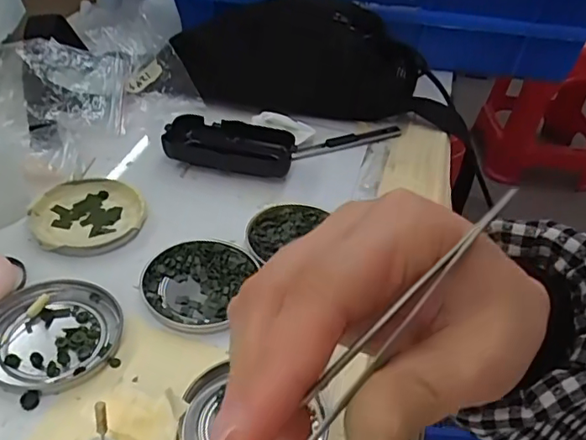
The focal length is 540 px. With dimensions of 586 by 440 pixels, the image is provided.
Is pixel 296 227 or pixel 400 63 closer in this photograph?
pixel 296 227

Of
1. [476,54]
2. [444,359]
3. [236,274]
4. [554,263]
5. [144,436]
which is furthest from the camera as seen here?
[476,54]

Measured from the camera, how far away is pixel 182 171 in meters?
0.469

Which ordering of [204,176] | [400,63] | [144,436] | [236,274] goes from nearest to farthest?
[144,436] < [236,274] < [204,176] < [400,63]

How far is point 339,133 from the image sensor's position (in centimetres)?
54.4

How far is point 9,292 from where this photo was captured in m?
0.337

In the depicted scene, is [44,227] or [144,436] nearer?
[144,436]

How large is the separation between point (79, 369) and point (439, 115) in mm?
423

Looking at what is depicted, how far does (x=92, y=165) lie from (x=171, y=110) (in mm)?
105

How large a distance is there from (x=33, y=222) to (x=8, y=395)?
146 millimetres

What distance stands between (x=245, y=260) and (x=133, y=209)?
105 millimetres

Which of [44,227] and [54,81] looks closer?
[44,227]

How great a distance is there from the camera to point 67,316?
340 millimetres

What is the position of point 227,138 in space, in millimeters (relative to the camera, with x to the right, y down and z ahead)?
(-60, -73, 494)

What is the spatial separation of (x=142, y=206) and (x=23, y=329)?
0.416ft

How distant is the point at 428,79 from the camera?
0.567 m

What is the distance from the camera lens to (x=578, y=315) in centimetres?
21.8

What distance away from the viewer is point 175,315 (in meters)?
0.347

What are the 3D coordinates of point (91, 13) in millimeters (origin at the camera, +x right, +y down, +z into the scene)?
(-260, -267, 719)

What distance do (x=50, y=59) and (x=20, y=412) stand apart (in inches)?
13.66

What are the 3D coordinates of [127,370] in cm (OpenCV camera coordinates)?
(-9.7, 8.8, 31.4)

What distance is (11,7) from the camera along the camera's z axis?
57.5 cm

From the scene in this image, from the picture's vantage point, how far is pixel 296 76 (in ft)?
1.971
